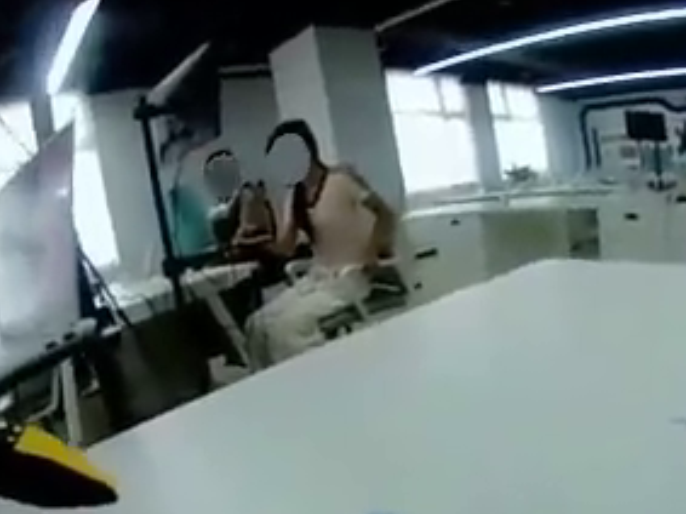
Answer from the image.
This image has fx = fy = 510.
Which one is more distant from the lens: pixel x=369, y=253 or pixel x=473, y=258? Pixel x=473, y=258
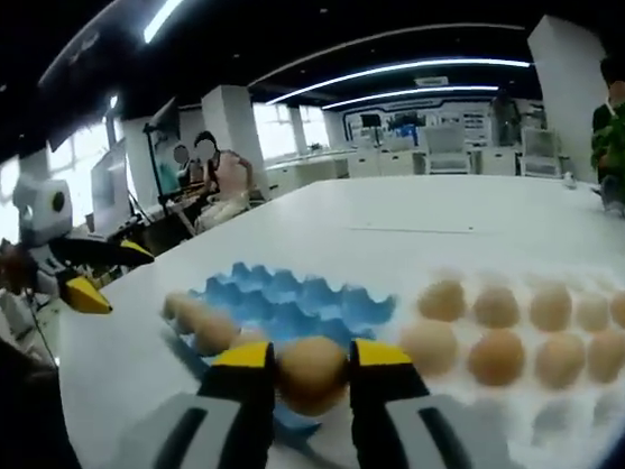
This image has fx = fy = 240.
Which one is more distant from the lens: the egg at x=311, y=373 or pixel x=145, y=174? Pixel x=145, y=174
